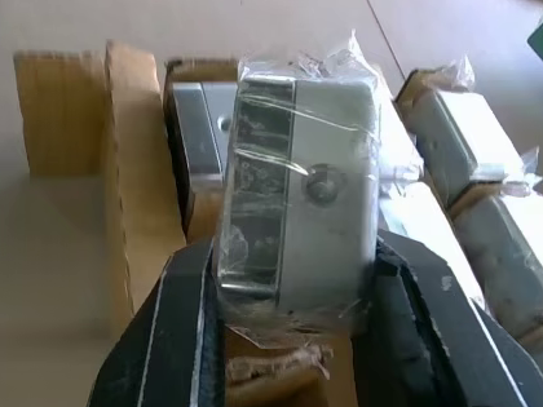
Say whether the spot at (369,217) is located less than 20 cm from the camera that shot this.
Yes
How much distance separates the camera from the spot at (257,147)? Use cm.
I'd estimate 8.3 cm.
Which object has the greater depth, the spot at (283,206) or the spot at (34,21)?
The spot at (34,21) is further away.
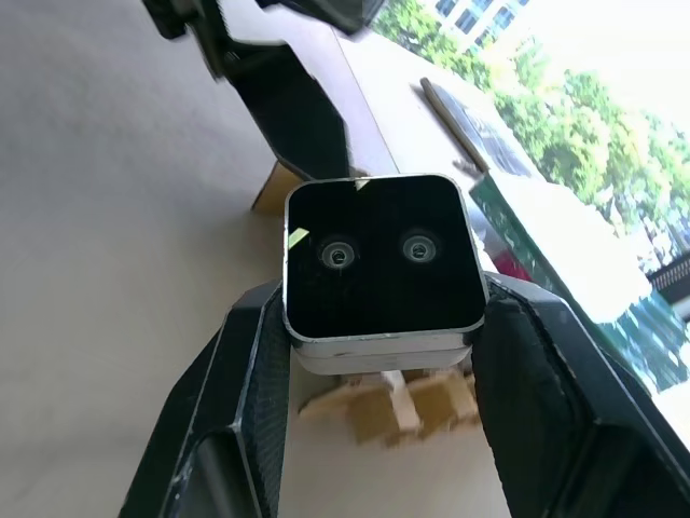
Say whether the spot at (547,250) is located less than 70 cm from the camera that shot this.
Yes
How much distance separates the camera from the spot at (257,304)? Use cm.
I'd estimate 8.4 cm.
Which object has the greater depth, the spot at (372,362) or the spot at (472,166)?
The spot at (472,166) is further away.
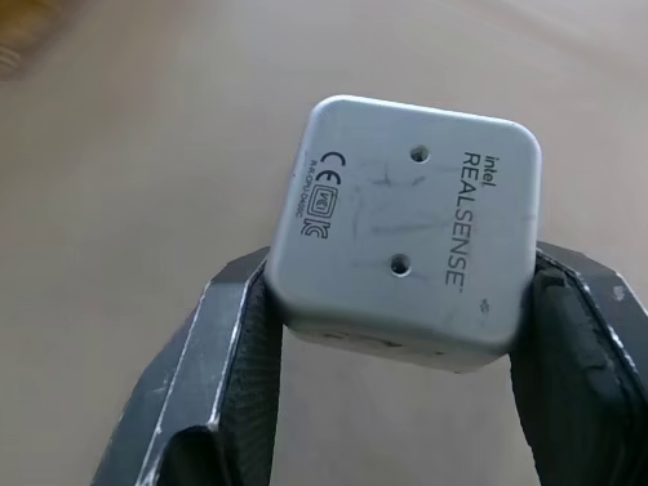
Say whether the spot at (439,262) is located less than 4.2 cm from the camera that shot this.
No
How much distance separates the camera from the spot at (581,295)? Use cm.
I'd estimate 7.1 cm.
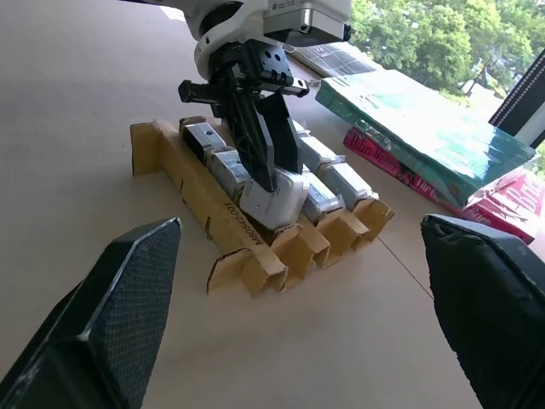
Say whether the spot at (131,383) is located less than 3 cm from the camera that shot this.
No
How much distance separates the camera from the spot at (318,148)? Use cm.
I'd estimate 29.9 cm.
